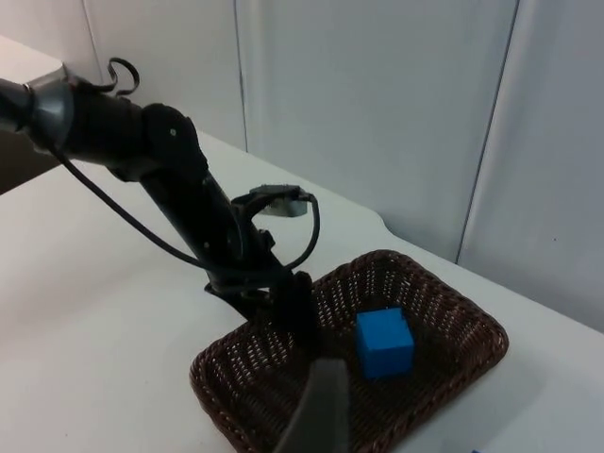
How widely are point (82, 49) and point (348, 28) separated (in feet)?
2.152

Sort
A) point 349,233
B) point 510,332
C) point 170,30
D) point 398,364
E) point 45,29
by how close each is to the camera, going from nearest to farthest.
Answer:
point 398,364
point 510,332
point 349,233
point 170,30
point 45,29

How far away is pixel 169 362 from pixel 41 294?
0.671ft

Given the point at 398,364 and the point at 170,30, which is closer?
the point at 398,364

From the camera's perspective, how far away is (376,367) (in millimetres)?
599

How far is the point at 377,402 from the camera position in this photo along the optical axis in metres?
0.608

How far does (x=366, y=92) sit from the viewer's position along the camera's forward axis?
2.465 ft

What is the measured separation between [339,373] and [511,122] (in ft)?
1.991

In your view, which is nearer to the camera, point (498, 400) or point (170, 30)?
point (498, 400)

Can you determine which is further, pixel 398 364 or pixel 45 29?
pixel 45 29

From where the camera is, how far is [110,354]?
66.0 centimetres

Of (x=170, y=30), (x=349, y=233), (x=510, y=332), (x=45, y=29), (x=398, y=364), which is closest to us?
(x=398, y=364)

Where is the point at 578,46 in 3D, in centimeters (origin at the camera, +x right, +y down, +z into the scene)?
(26.8, -18.9, 55.9)

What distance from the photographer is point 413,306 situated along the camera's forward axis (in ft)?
2.227

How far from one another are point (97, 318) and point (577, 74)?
593mm

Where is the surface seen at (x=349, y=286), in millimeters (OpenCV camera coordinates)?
(57, 51, 672)

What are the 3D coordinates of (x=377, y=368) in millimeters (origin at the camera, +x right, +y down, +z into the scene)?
(79, 131, 600)

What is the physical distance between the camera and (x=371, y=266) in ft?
2.246

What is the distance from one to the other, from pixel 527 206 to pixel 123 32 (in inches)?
29.23

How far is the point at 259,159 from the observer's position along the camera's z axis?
0.968m

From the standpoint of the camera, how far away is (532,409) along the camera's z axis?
61.5 cm

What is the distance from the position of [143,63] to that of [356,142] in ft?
1.496

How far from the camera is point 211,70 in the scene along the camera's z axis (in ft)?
3.030
